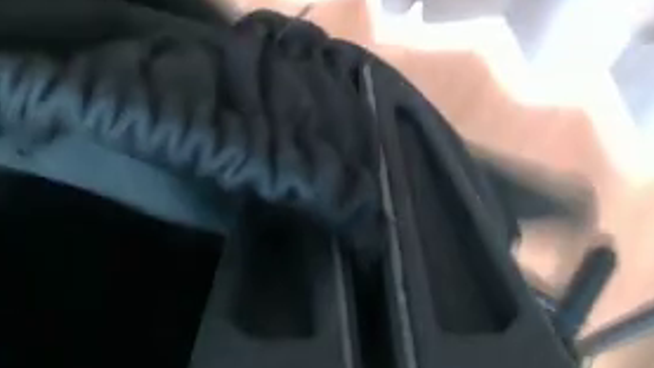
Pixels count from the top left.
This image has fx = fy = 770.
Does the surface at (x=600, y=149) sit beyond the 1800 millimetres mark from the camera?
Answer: no
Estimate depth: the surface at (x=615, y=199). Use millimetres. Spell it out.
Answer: one thousand two hundred seven millimetres
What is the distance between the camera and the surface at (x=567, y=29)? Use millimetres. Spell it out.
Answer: one thousand seventy-four millimetres
